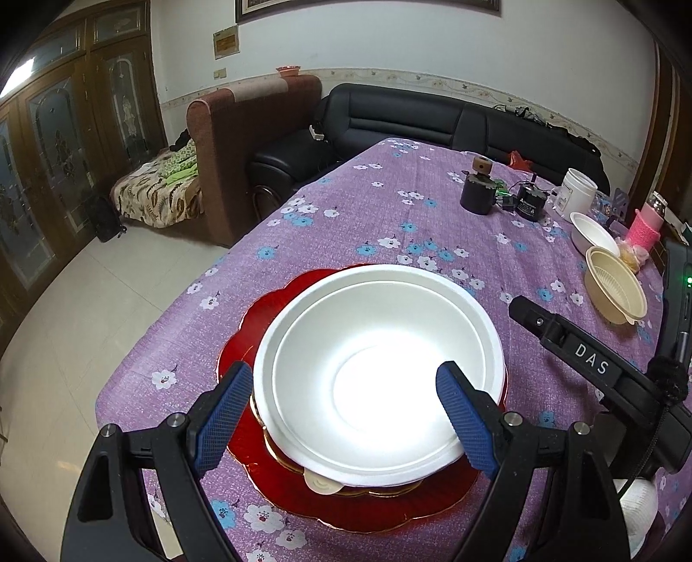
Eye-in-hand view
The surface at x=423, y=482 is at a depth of 5 in.
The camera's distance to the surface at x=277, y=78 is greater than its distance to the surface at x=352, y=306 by 37 in.
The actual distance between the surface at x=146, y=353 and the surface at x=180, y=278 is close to 54 in.
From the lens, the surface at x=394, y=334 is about 7 in away.
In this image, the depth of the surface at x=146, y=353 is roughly 8 in.
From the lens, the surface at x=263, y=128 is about 46 in away.
